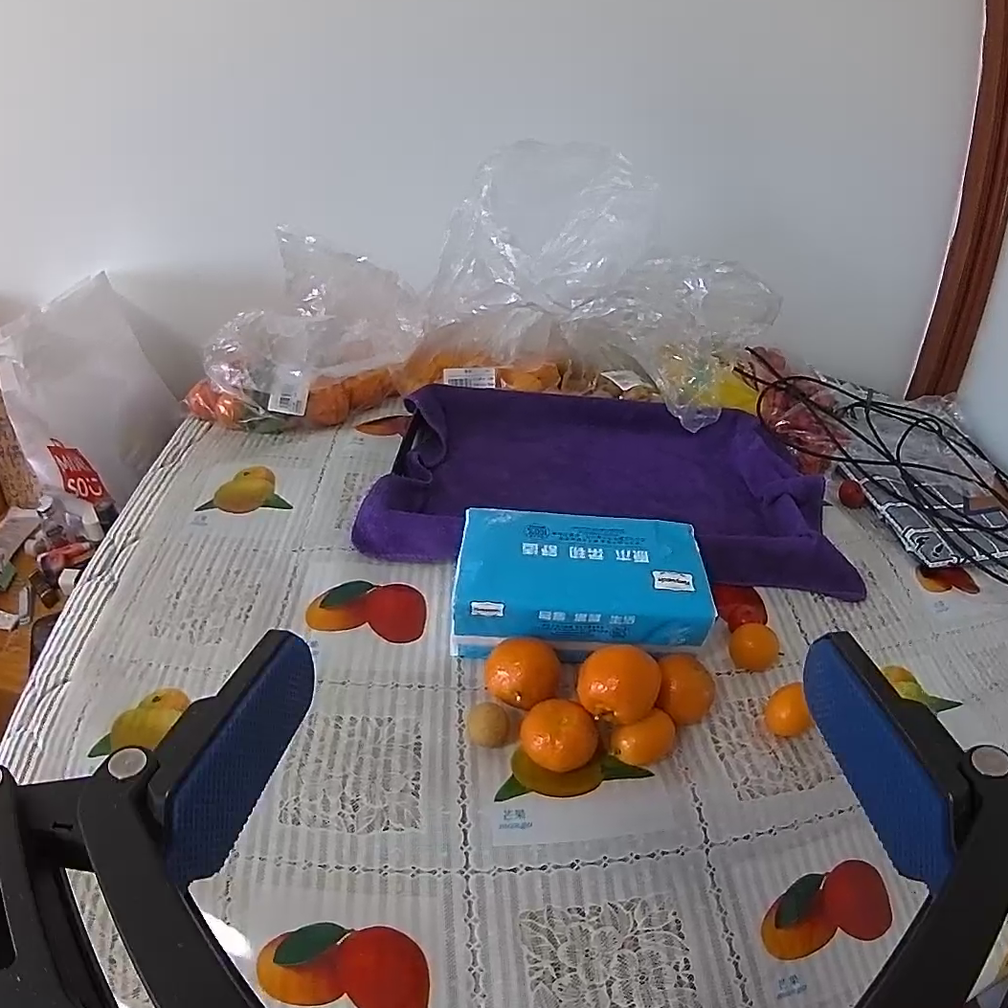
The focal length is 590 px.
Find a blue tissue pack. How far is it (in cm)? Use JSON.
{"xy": [583, 584], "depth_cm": 33.7}
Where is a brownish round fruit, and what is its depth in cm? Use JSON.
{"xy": [492, 725], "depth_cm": 30.2}
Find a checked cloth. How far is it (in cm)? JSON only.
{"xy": [935, 474], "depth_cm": 56.1}
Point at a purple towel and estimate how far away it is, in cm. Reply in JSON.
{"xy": [600, 474], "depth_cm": 53.1}
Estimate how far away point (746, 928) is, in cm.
21.5
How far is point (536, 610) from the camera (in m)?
0.325
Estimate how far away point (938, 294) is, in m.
0.707
